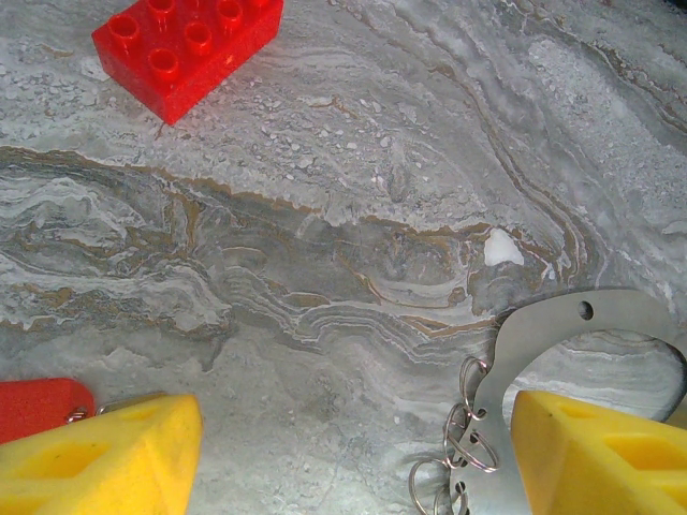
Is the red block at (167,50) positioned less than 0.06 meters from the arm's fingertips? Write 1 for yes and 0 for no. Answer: 0
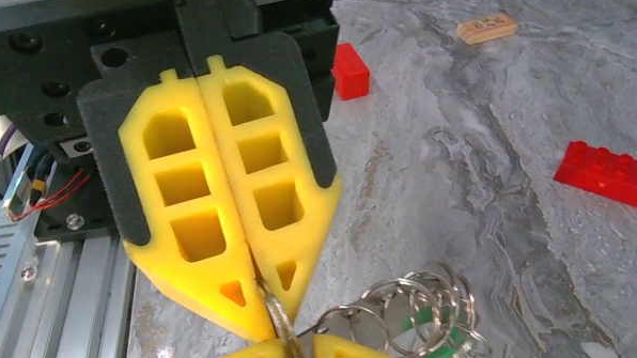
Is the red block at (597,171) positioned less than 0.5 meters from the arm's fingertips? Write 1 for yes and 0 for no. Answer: 1
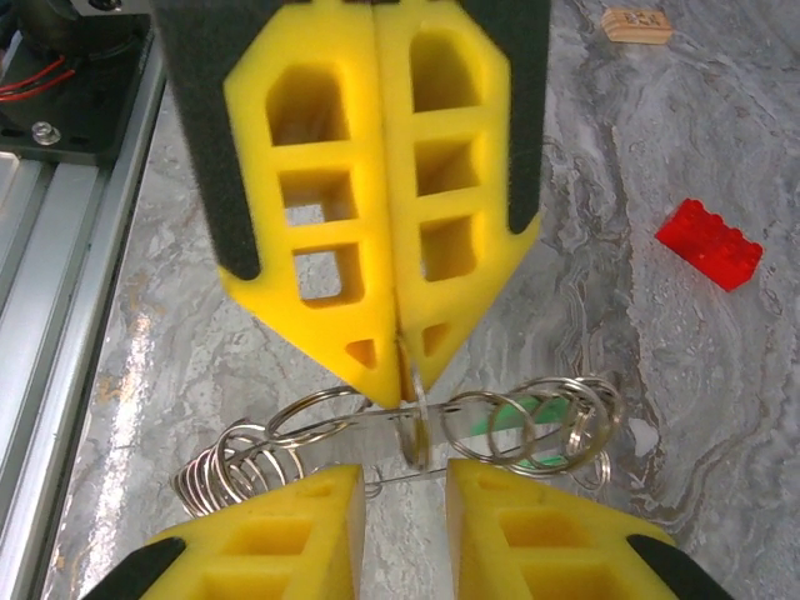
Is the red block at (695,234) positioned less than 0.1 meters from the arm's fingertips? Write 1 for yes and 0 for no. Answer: 0
